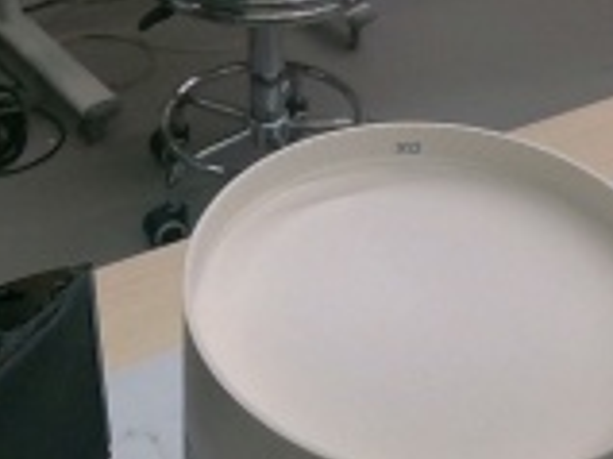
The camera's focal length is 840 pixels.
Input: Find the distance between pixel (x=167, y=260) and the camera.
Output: 0.37 m.
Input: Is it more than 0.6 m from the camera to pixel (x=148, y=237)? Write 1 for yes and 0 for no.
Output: 1
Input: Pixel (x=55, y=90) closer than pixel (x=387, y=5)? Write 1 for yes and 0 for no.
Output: 1
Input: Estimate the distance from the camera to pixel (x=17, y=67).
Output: 1.67 m.
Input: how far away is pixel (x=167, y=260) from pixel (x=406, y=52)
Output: 1.44 m.
